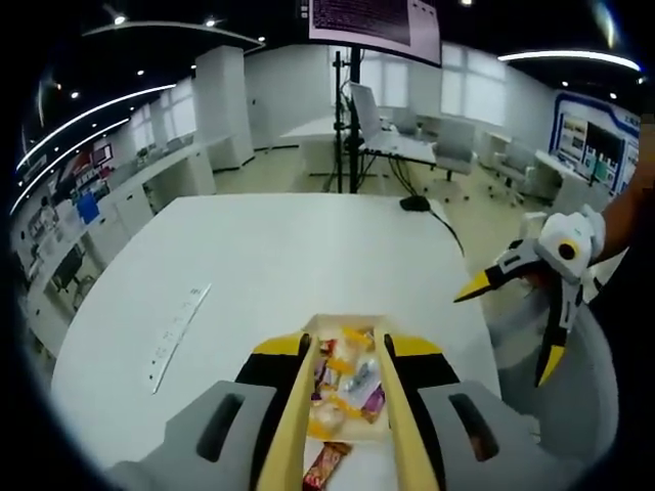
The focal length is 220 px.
How far from the surface at x=318, y=98 is the surface at x=503, y=292? [centimetres] Answer in JSON. Answer: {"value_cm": 424.3}
Tell which is farther away: the surface at x=160, y=223 or the surface at x=345, y=263. Answer in JSON. Answer: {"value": "surface at x=160, y=223"}
how far is it the surface at x=345, y=263 to the surface at x=160, y=223
[centimetres] Answer in JSON. Answer: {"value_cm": 80.7}
delta depth the surface at x=471, y=117 vs the surface at x=503, y=292? [centimetres] Answer in JSON. Answer: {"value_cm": 206.7}
Please compute the straight-line distance between the surface at x=293, y=347 and the surface at x=471, y=117. [centimetres] Answer in JSON. Answer: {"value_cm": 492.0}
From where this photo was taken, how far away is the surface at x=318, y=98? [centimetres] Answer in JSON. Answer: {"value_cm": 353.2}
Which sits in front relative to the camera, the surface at x=266, y=234 or the surface at x=293, y=347? Answer in JSON. Answer: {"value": "surface at x=293, y=347"}
